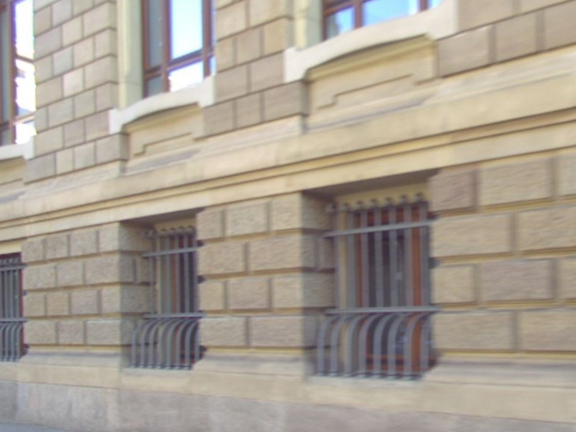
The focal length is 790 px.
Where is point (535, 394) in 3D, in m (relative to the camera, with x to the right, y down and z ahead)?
(1.91, 1.33, 5.87)

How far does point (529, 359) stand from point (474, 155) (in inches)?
67.0

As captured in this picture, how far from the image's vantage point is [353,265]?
803cm

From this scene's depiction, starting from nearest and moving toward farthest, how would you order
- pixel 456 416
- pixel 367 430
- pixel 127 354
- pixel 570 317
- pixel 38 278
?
pixel 570 317 → pixel 456 416 → pixel 367 430 → pixel 127 354 → pixel 38 278

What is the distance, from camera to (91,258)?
1067cm

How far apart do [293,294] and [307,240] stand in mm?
553

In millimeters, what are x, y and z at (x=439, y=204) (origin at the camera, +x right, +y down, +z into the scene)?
(1477, -104, 7650)

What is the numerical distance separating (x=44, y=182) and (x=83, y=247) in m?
1.56

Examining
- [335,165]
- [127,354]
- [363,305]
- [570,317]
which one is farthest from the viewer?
[127,354]

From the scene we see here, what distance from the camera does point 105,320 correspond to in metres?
10.4

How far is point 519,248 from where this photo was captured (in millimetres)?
6222

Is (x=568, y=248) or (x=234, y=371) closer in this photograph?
(x=568, y=248)

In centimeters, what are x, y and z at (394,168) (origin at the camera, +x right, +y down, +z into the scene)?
(97, -41, 715)

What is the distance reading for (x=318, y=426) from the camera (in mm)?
7436

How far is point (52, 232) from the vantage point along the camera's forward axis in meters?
11.4

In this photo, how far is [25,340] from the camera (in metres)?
11.8

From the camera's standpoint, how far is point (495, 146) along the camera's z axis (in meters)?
6.44

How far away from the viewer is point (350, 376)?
7.97 m

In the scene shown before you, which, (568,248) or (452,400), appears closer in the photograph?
(568,248)

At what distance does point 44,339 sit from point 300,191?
528 centimetres

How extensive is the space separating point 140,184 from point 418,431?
482cm

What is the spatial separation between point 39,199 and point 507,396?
25.6 feet
